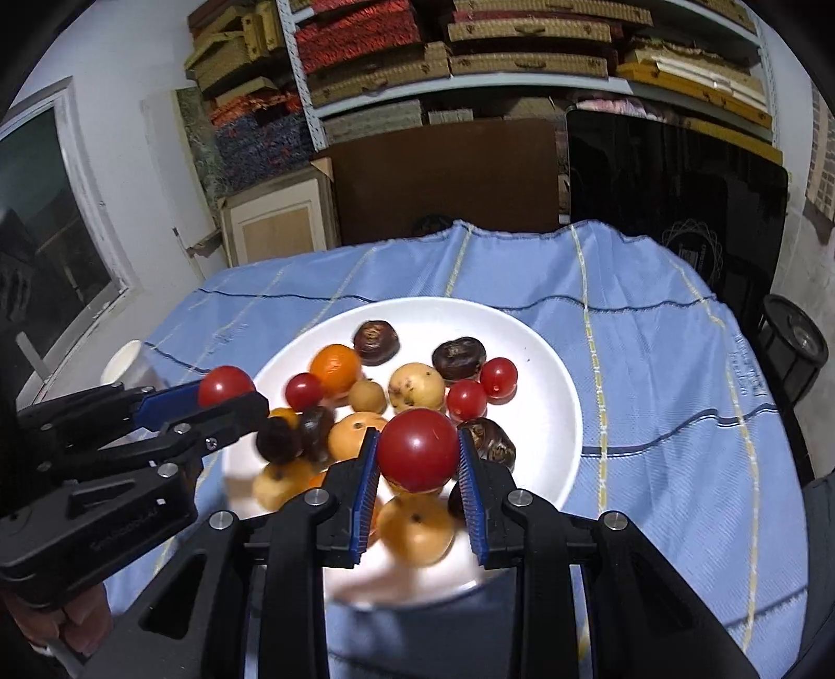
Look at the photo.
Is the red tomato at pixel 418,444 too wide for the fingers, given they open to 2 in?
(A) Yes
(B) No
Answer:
(B)
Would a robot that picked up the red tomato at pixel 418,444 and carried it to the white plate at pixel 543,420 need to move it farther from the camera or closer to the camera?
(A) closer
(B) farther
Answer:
(B)
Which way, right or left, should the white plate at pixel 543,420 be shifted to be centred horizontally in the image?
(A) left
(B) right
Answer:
(A)
